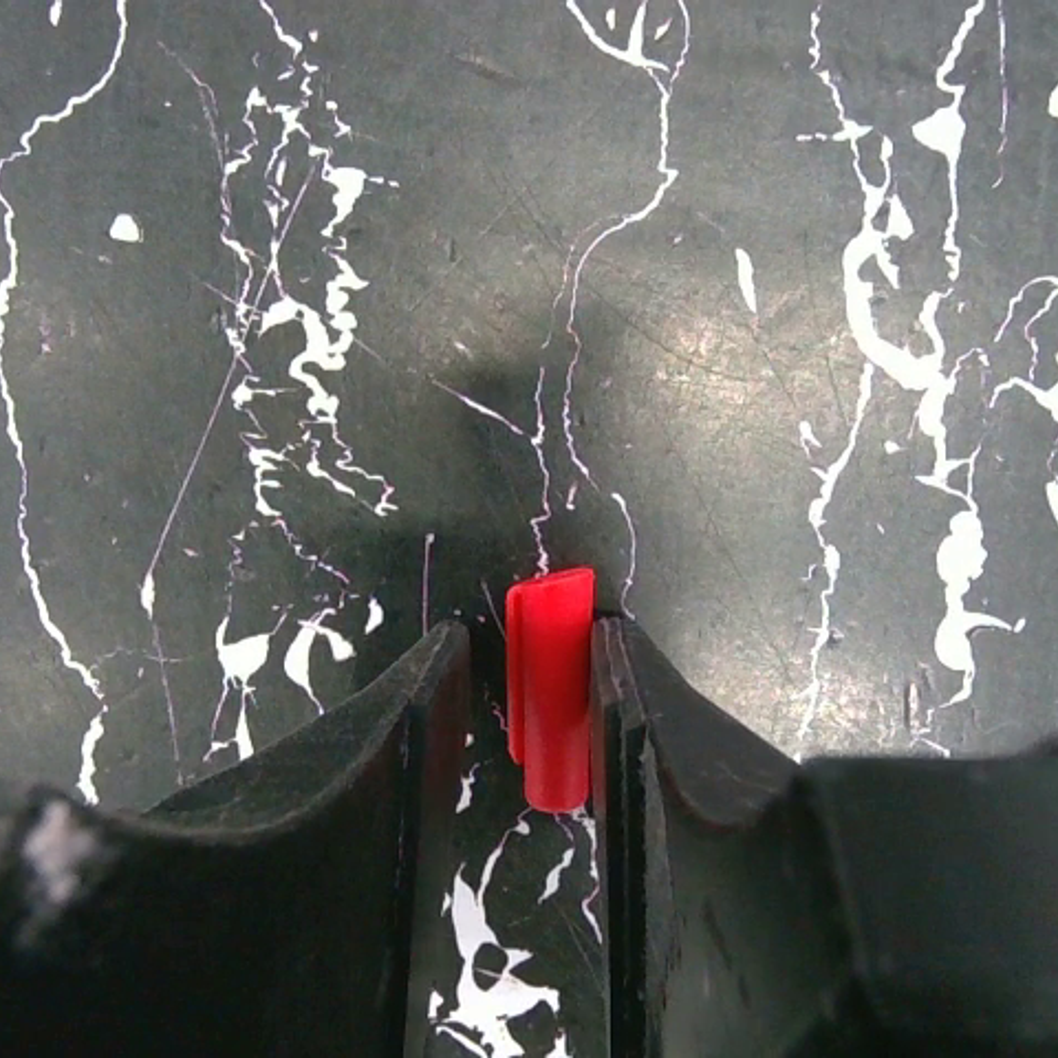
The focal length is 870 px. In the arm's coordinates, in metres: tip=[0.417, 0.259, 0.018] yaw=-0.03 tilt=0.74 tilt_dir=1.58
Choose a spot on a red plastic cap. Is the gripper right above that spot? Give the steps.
Red plastic cap: at (549, 686)
Going straight down, the gripper lands at: (529, 634)
Offset right in the picture: about 0.003 m
Offset up in the picture: about -0.007 m
Picture right, in the arm's axes = (cos(yaw), sin(yaw)) = (cos(-0.03), sin(-0.03)) = (1.000, -0.030)
Picture up, in the arm's axes = (-sin(yaw), cos(yaw)) = (0.030, 1.000)
Move = offset right * picture right + offset up * picture up = 0.003 * (1.000, -0.030) + (-0.007) * (0.030, 1.000) = (0.003, -0.007) m
Target = tip + move = (0.417, 0.259) + (0.003, -0.007) = (0.420, 0.252) m
Length of the move = sqrt(0.003^2 + (-0.007)^2) = 0.008 m
Lined up (within 0.02 m)? 0.008 < 0.02, so yes
